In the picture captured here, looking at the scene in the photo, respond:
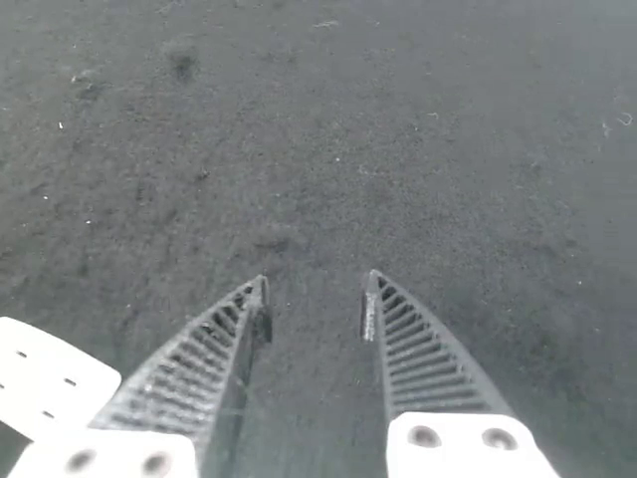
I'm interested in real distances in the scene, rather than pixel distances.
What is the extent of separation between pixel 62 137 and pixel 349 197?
148 millimetres

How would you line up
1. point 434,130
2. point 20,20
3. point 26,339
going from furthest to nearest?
1. point 20,20
2. point 434,130
3. point 26,339

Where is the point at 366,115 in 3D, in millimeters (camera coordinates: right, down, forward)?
(29, -62, 239)

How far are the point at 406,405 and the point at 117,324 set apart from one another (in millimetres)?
138

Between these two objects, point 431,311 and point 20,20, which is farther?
point 20,20

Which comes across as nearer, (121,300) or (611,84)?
(121,300)

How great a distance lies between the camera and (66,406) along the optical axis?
0.519 ft

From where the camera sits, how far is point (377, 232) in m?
0.207

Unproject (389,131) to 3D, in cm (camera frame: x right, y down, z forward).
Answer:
(4.0, -5.2, 23.4)

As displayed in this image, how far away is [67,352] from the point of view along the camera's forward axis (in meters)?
0.168

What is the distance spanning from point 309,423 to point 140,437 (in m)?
0.104

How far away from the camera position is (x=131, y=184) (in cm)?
21.7

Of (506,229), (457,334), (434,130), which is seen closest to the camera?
(457,334)

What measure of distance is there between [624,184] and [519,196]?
0.055m

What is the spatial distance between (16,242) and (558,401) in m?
0.236

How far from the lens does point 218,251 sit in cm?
20.2

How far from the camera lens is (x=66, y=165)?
222 millimetres

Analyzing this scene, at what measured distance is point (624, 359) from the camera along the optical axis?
182 mm

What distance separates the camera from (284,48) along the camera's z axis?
0.857 feet

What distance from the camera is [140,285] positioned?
194 mm

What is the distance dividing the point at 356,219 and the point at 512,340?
0.271 feet

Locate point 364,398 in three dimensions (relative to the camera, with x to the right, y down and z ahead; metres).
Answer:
(0.020, 0.064, 0.174)

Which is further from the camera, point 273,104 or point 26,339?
point 273,104
